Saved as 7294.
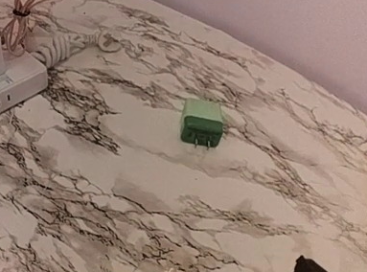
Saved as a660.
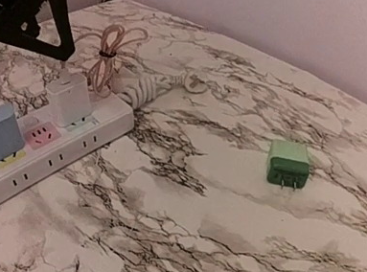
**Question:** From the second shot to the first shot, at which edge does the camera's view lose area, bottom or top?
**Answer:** Top.

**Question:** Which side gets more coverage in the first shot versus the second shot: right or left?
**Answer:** Right.

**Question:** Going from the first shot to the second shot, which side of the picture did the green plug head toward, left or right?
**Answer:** Right.

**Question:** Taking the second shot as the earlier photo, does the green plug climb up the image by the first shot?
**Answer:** Yes.

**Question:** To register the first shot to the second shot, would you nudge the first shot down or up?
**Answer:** Down.

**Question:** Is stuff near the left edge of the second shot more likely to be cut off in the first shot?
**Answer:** Yes.

